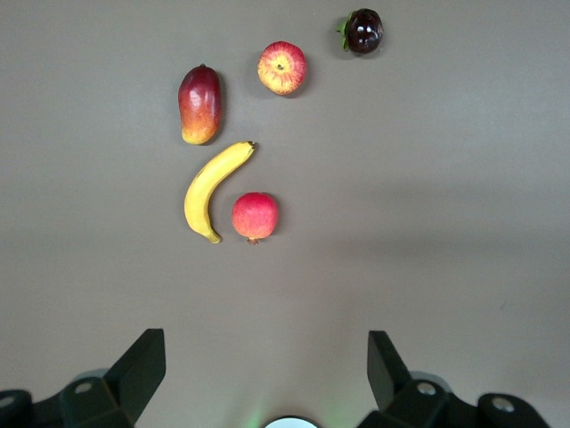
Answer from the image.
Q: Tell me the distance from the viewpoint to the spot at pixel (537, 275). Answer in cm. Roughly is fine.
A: 62
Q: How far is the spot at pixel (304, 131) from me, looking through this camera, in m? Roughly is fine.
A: 0.59
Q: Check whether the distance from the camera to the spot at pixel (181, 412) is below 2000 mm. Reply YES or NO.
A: YES
